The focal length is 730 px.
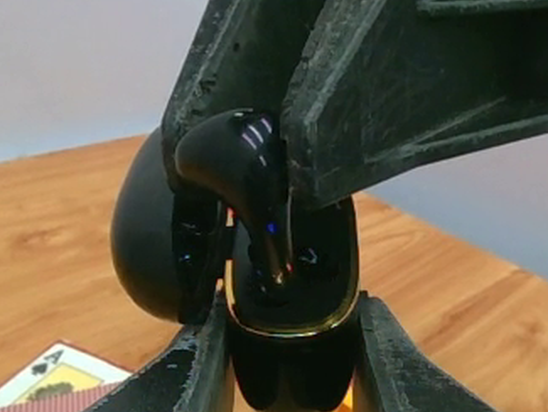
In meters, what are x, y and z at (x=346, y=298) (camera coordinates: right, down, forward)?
(0.012, 0.015, 0.119)

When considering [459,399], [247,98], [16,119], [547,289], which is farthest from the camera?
[16,119]

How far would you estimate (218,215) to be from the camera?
0.406 ft

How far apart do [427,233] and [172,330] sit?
330 millimetres

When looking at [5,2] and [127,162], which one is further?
[127,162]

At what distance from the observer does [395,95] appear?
0.356 ft

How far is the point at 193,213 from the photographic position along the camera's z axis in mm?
118

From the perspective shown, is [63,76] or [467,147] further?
[63,76]

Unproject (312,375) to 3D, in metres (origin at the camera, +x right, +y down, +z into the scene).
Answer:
(0.007, 0.028, 0.120)

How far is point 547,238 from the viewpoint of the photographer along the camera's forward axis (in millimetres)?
749

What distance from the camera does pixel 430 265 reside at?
0.70 meters

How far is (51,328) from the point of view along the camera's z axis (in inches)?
20.39

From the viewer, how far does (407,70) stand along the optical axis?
0.11 meters

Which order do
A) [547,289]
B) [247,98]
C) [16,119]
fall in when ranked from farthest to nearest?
[16,119]
[547,289]
[247,98]

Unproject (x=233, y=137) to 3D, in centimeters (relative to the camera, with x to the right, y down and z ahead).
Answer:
(-0.5, -0.9, 9.8)

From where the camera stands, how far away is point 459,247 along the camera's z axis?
2.450 feet

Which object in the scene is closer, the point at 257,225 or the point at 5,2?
the point at 257,225

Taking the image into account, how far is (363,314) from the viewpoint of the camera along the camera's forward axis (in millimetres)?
131

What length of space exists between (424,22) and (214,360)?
60 mm

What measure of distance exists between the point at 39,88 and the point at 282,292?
70.5 cm

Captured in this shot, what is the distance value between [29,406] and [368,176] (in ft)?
1.21

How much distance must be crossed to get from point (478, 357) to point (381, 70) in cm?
50.8

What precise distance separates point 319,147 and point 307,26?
38mm
